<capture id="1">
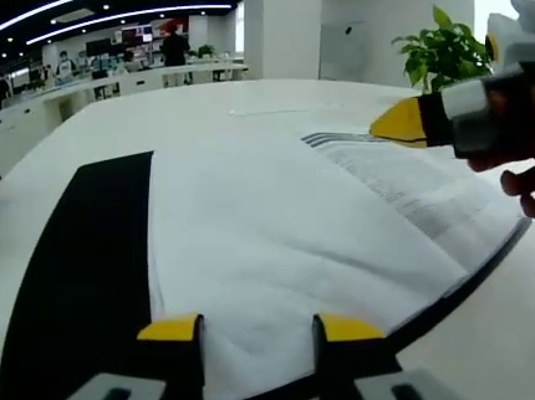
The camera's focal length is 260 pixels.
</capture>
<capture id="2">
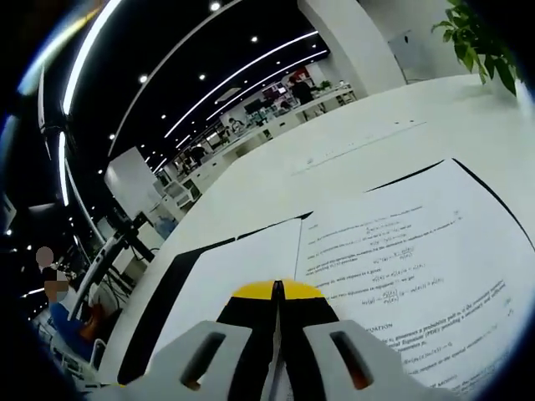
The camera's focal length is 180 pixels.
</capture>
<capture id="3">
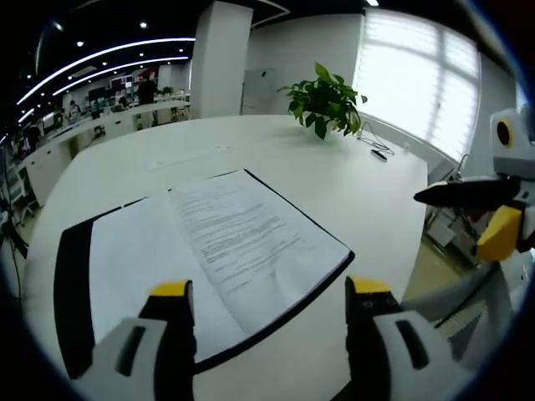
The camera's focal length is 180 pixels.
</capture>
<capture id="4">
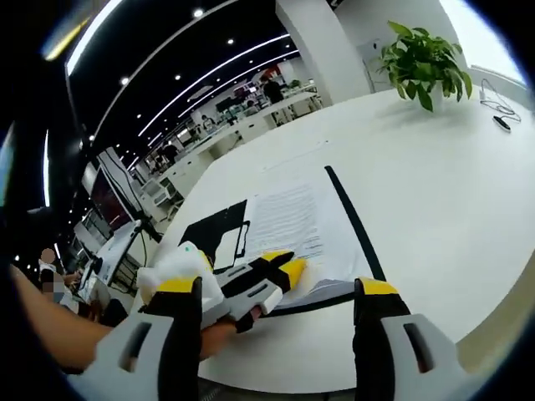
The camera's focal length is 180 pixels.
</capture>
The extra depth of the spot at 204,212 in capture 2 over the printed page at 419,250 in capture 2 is 392 millimetres.
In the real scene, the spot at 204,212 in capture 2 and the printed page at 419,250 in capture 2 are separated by 491 millimetres, point to point.
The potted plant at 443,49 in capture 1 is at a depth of 606 millimetres.
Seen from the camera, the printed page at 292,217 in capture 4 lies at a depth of 325 millimetres.
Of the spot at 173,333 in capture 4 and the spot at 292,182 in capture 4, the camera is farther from the spot at 292,182 in capture 4.
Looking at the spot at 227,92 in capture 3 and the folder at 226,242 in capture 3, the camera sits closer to the folder at 226,242 in capture 3.
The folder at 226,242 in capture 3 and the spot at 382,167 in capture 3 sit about 712 millimetres from each other.
